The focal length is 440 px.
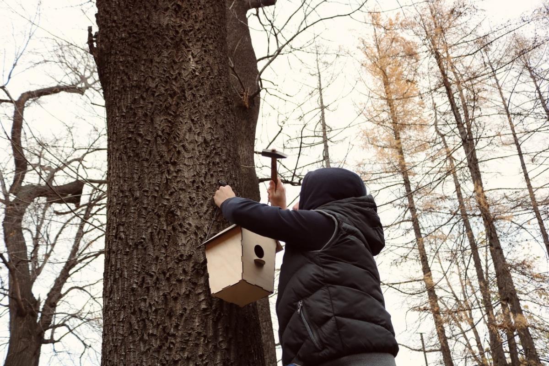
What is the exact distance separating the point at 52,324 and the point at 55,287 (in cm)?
64

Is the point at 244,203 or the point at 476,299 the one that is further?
the point at 476,299

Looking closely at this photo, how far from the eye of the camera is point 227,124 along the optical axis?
2102 mm

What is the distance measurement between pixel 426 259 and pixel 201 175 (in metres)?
9.70

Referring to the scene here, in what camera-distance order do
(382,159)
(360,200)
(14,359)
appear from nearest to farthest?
(360,200) → (14,359) → (382,159)

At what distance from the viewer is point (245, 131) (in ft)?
14.3

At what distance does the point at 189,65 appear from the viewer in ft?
6.76

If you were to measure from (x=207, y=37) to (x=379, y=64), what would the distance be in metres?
10.1

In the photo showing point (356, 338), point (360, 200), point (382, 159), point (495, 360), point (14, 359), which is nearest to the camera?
point (356, 338)

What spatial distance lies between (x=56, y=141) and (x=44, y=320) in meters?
3.19

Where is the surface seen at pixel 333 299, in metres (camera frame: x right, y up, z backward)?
(0.21, -0.42, -1.55)

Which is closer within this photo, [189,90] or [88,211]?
[189,90]

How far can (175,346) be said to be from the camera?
5.30 ft

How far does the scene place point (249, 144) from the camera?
4410 millimetres

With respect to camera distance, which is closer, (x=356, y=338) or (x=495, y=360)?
(x=356, y=338)

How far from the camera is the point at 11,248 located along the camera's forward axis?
7242 millimetres

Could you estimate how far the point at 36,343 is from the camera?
7426 millimetres

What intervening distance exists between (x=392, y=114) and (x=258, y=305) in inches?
338

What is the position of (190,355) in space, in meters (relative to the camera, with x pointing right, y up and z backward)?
(-0.31, -0.64, -1.61)

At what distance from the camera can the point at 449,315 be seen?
7.83m

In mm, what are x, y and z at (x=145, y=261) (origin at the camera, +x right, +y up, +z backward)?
(-517, -314, -1739)

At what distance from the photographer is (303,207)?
6.47 feet

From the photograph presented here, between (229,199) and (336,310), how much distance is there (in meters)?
0.60
